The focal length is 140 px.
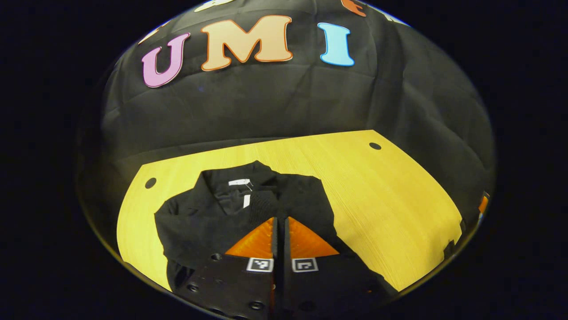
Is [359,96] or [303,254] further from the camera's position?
[359,96]

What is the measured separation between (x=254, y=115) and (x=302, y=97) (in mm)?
209

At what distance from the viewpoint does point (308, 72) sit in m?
0.44

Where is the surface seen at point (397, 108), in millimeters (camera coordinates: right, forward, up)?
(514, 432, 274)

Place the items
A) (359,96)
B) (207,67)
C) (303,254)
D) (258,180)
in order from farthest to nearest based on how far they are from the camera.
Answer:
(359,96)
(207,67)
(258,180)
(303,254)

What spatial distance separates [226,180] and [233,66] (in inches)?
17.57

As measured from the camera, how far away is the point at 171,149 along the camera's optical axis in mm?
504

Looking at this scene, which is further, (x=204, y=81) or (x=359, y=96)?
(x=359, y=96)

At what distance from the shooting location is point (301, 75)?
0.44 m

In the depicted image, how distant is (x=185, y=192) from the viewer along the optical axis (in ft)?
0.86

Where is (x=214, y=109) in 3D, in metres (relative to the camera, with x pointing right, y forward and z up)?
(-0.268, 0.462, 0.228)

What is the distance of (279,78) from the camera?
17.27 inches

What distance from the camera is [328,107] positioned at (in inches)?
21.46

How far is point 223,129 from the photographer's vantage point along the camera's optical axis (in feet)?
1.72

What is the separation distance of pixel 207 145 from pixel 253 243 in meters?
0.57

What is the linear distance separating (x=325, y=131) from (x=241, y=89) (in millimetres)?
424

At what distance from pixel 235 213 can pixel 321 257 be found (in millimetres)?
206

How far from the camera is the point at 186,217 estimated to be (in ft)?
0.68

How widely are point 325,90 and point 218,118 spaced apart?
0.45m

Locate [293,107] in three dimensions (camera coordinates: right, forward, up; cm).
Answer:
(4.0, 52.5, 24.7)

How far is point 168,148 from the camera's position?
497 millimetres

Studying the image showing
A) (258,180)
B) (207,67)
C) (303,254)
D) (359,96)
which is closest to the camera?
(303,254)

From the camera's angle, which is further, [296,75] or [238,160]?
[296,75]
